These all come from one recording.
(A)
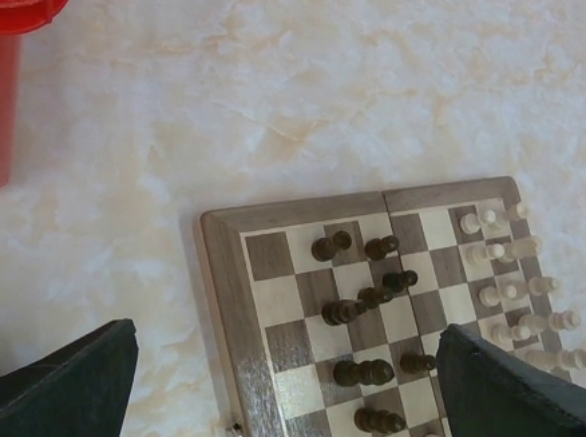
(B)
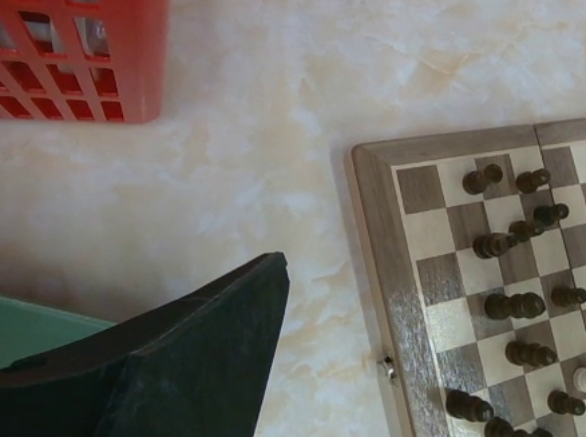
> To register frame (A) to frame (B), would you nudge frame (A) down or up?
Up
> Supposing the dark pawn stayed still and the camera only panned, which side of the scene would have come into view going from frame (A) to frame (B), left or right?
Left
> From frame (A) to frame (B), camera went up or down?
Down
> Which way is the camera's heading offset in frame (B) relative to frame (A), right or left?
Left
